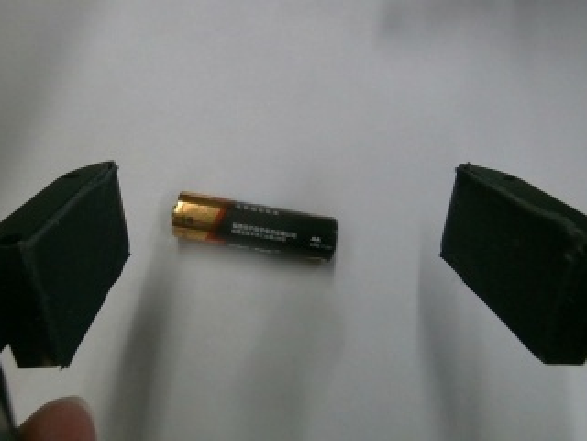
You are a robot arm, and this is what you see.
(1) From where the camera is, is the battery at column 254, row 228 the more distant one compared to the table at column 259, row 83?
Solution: no
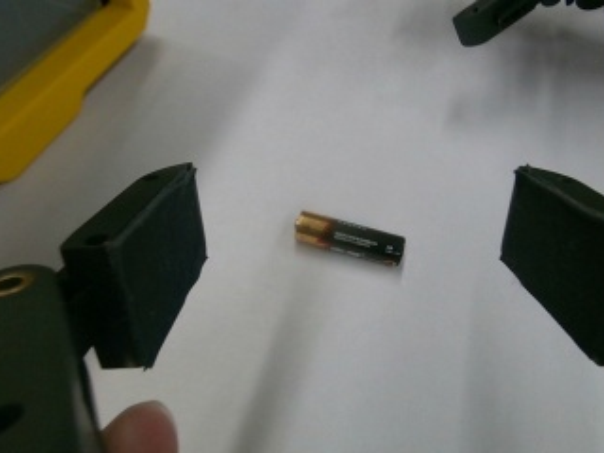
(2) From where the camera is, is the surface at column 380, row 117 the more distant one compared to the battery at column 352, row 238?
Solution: yes
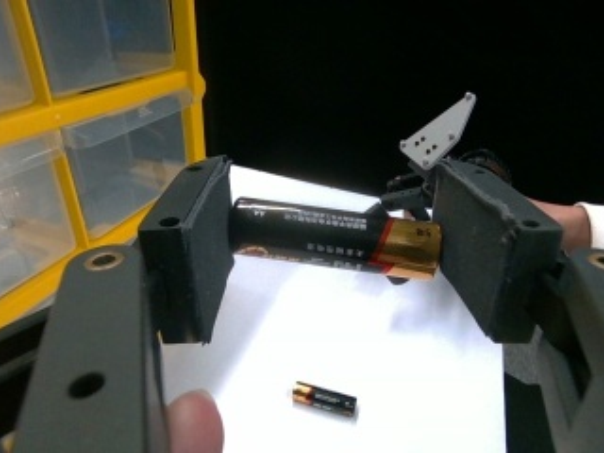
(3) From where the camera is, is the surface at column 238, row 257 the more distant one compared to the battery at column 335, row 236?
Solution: yes
